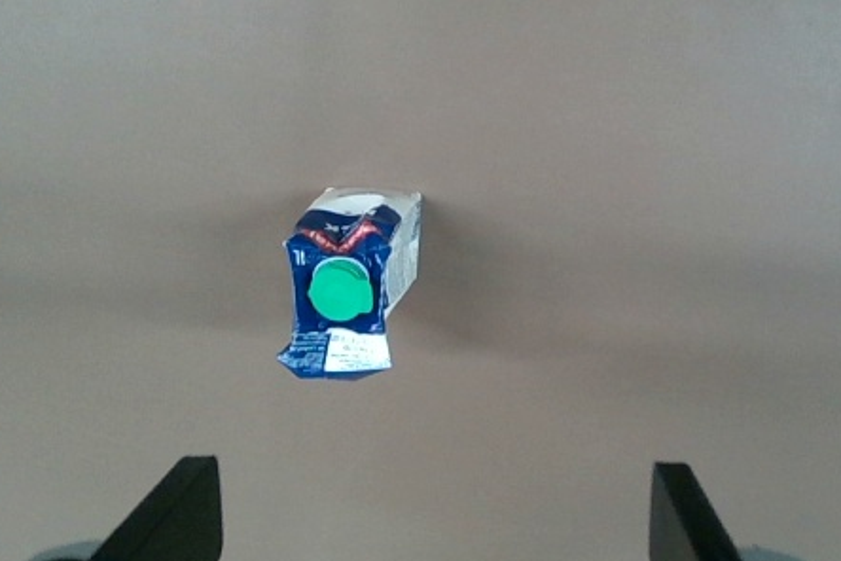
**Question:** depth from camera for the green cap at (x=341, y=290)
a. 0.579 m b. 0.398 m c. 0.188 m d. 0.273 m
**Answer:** b.

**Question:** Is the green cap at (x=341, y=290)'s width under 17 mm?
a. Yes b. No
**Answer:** b.

